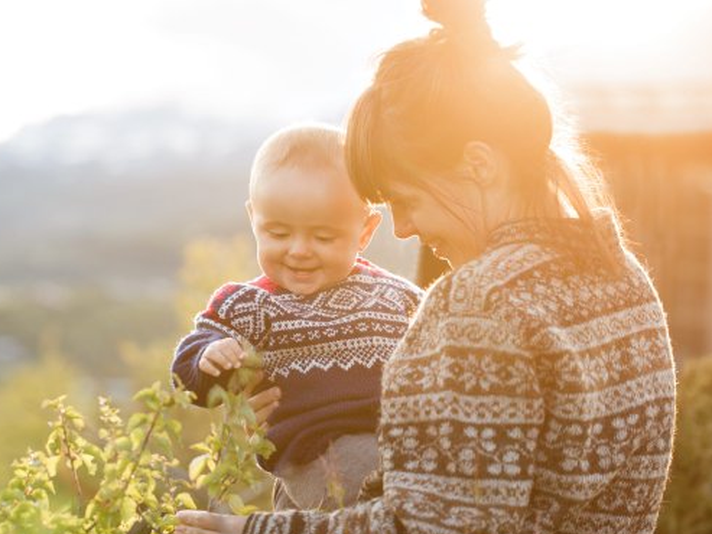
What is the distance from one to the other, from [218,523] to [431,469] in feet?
1.43

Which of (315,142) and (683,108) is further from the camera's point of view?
(683,108)

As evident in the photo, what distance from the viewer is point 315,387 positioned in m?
2.51

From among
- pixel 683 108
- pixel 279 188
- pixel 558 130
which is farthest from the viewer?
pixel 683 108

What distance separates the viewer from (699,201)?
11.3 m

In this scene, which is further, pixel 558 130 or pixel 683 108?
pixel 683 108

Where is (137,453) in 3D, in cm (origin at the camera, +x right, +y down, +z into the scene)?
(-40, 34, 219)

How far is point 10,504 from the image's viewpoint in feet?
7.01

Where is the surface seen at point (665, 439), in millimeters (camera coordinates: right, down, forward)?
(524, 293, 2055)

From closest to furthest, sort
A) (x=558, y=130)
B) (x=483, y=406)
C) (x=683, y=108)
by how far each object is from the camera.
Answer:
1. (x=483, y=406)
2. (x=558, y=130)
3. (x=683, y=108)

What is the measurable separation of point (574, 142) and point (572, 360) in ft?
1.74

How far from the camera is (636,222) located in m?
10.1

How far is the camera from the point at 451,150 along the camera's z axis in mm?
1987

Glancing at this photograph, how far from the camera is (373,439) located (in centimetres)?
246

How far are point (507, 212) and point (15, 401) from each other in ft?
49.6

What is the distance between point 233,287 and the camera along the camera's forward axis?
262cm

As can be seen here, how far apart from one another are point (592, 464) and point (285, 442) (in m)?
0.81

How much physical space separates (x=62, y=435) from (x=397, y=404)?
73cm

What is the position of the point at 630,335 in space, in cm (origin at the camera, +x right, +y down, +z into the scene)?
(45, 11, 200)

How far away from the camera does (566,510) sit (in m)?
1.92

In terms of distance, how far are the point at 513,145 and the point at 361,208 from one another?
2.24ft

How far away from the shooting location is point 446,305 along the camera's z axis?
1873 mm

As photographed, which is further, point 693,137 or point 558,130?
point 693,137
